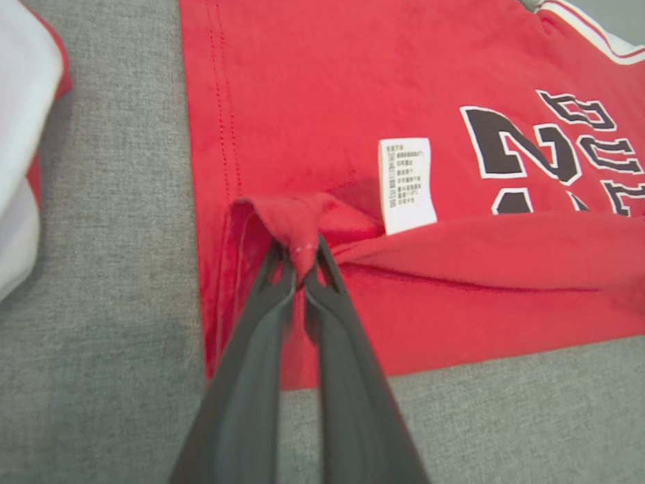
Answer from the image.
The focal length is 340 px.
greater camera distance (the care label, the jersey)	the jersey
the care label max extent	1.3 inches
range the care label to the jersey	2.8 inches
